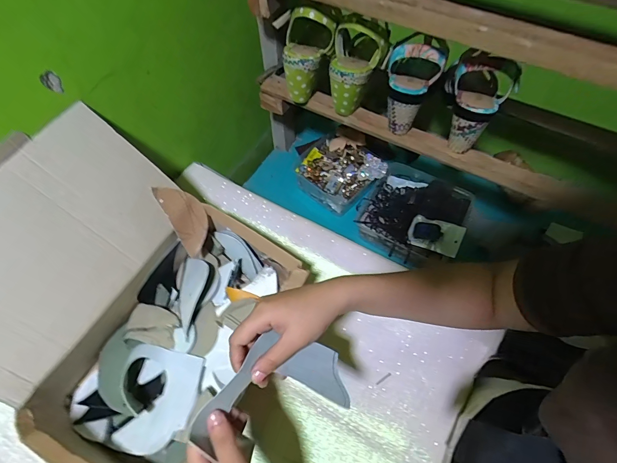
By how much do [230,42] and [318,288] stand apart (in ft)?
1.759

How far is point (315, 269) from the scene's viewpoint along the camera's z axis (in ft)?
1.914

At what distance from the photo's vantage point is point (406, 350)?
1.708 ft

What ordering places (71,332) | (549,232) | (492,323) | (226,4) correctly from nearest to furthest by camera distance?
(492,323)
(71,332)
(226,4)
(549,232)

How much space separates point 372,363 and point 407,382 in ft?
0.178

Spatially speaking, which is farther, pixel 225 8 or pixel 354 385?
pixel 225 8

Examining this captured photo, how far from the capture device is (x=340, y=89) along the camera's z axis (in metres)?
0.549

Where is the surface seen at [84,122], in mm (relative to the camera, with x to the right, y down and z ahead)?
(-280, -137, 442)

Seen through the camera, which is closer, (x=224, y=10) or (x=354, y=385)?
(x=354, y=385)

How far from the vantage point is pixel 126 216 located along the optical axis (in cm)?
46.9

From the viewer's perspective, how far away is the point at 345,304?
1.133 feet

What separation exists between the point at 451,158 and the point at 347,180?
0.782 ft

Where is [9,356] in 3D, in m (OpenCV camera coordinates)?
(-0.333, 0.139, 0.393)

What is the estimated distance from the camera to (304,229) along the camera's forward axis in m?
0.611

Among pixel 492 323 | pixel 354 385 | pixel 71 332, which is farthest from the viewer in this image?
pixel 354 385

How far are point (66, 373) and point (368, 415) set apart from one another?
0.418 meters

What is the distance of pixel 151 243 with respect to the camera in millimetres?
488

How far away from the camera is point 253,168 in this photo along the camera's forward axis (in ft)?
2.923

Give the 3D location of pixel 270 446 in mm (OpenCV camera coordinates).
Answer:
(-50, 283, 464)

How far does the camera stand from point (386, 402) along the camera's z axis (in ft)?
1.629

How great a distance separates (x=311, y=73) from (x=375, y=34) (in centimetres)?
11.1

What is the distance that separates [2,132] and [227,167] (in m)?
0.450

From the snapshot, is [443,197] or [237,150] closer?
[443,197]
